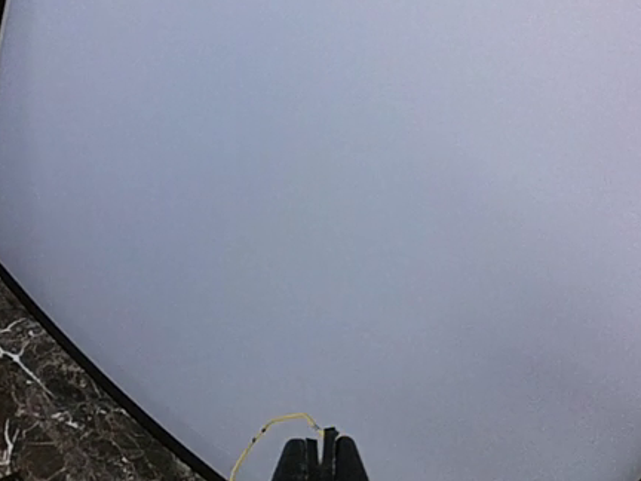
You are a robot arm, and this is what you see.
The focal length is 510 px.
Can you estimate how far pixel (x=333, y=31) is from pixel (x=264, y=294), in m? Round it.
0.30 m.
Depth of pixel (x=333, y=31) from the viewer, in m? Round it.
0.47 m.
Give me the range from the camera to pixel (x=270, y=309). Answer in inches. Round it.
23 in.
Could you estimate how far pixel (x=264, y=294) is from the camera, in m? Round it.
0.59 m.
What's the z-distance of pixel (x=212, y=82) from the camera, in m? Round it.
0.56 m.
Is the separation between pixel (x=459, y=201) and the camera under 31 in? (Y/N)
Y.
